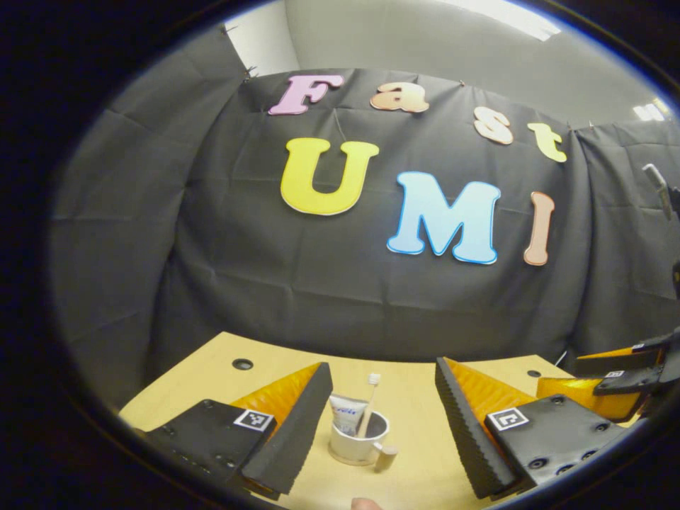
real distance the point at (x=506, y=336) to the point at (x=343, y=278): 75.1 cm.
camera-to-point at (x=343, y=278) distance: 80.3 cm.
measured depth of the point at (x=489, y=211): 76.2 cm.
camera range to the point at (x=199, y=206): 87.2 cm.
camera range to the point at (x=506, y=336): 70.9 cm.
